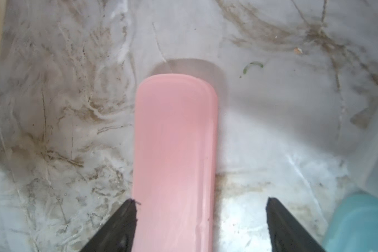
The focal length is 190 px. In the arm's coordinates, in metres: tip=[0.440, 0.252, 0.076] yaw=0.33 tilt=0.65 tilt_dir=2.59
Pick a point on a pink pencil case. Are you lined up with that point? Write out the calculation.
Pink pencil case: pixel (174, 139)
Where the gripper would land if it went straight down: (234, 174)
Gap right in the image ≈ -0.047 m
Gap up in the image ≈ 0.024 m
Image right, in the arm's axes = (cos(yaw), sin(yaw)) = (cos(0.33), sin(0.33)) = (0.946, 0.324)
Image up, in the arm's axes = (-sin(yaw), cos(yaw)) = (-0.324, 0.946)
Move = gap right · image right + gap up · image up = -0.047 · (0.946, 0.324) + 0.024 · (-0.324, 0.946) = (-0.052, 0.007) m
Goal = tip + move = (0.440, 0.252) + (-0.052, 0.007) = (0.388, 0.259) m
Length of the move = √((-0.052)² + 0.007²) = 0.052 m
Lined up (within 0.02 m)? 0.052 ≥ 0.02, so no
